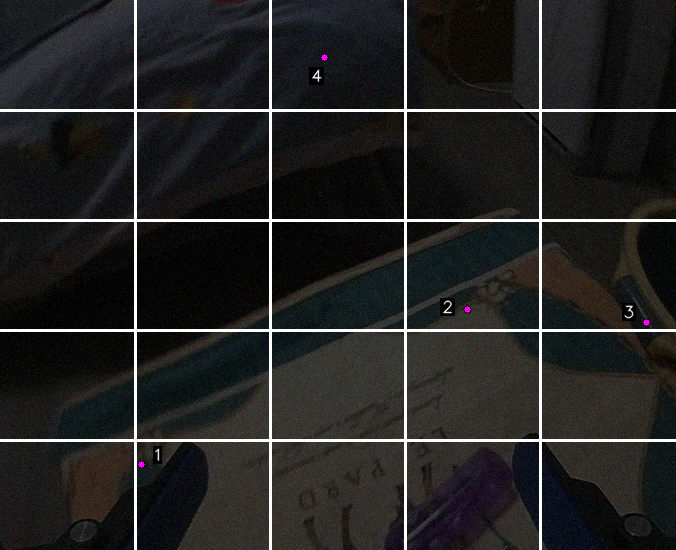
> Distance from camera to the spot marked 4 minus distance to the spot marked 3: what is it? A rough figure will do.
125 millimeters
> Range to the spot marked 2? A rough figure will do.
327 millimeters
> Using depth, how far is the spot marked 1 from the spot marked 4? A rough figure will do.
414 millimeters
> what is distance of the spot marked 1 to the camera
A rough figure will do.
272 millimeters
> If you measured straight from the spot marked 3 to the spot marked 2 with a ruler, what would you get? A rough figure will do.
156 millimeters
